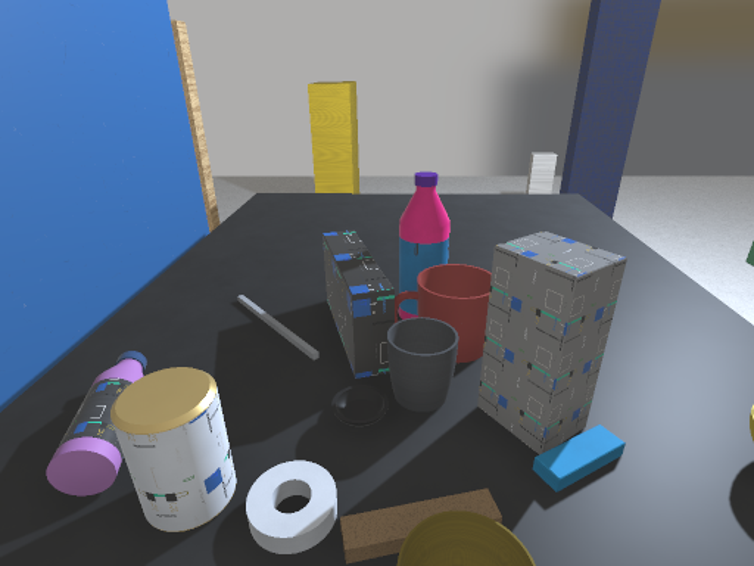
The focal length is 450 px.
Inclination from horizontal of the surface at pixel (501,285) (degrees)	90 degrees
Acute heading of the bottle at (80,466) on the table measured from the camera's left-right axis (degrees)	77 degrees
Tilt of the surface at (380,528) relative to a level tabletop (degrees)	0 degrees
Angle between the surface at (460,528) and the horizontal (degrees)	69 degrees
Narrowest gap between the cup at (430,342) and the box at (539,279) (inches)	1.0 inches
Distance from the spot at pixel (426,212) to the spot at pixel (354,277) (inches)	5.3 inches
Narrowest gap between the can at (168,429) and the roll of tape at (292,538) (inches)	0.8 inches
